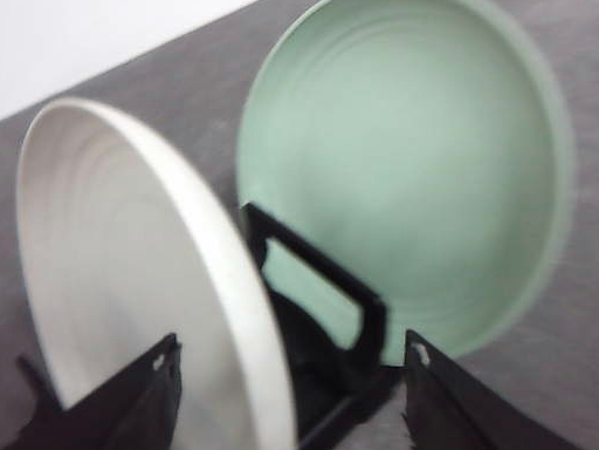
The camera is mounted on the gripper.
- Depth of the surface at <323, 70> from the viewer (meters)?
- The surface at <323, 70> appears at a camera distance of 0.320 m.
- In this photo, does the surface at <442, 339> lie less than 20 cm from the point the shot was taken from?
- no
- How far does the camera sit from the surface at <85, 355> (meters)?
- The distance from the camera to the surface at <85, 355> is 0.283 m.
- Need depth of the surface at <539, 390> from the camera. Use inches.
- The surface at <539, 390> is at a depth of 11.6 in.
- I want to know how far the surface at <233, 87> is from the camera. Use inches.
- From the viewpoint of this photo, the surface at <233, 87> is 21.2 in away.
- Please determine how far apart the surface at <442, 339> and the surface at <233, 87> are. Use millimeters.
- The distance separating the surface at <442, 339> and the surface at <233, 87> is roughly 362 mm.
